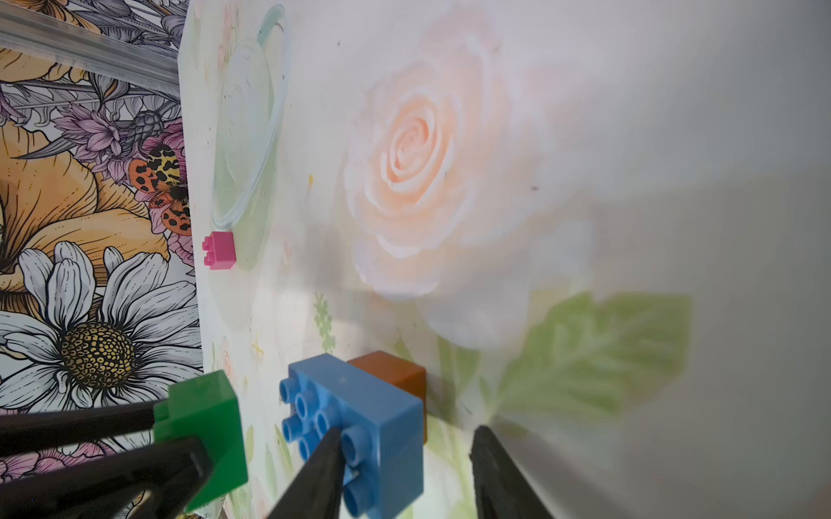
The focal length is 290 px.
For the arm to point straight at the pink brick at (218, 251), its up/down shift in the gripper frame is 31 millimeters down.
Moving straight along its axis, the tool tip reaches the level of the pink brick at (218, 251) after 217 millimeters.
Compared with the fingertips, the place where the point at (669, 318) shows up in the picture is higher.
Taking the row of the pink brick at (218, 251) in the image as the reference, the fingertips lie below it.
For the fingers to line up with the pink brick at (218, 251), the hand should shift 200 millimeters left.
